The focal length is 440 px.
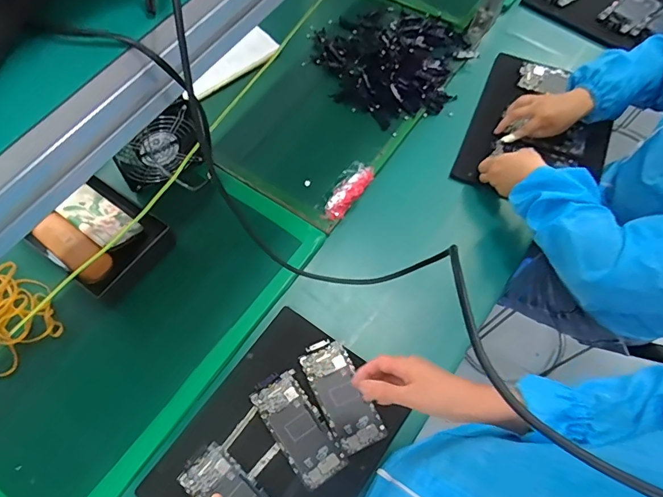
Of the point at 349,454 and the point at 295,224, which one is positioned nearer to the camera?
the point at 349,454

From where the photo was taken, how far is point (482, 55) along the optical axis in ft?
3.245

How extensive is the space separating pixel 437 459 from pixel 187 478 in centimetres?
31.8

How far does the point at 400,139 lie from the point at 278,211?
0.282m

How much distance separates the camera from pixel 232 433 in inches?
23.83

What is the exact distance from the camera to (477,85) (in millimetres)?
969

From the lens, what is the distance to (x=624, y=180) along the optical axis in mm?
796

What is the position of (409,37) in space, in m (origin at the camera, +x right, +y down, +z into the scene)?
(0.151, -0.420, 0.957)

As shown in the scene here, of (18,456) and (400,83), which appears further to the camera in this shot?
(400,83)

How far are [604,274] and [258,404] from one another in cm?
51.2

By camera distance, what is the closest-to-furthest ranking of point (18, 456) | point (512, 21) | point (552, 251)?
point (18, 456) < point (552, 251) < point (512, 21)

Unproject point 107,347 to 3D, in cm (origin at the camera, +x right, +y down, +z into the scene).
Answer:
(-36.7, 16.2, 67.4)

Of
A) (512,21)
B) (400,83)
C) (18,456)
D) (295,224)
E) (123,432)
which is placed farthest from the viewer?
(512,21)

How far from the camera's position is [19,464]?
55.1 centimetres

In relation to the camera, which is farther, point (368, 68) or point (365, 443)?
point (368, 68)

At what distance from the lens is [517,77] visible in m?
0.950

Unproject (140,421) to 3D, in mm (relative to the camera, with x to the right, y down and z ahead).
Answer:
(-307, 276, 655)

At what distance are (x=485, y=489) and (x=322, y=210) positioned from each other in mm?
525

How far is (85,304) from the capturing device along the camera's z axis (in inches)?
26.49

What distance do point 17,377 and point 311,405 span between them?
44.5cm

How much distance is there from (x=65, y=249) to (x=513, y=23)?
1.012 m

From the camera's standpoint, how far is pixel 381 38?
0.965 metres

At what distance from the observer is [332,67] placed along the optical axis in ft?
3.078
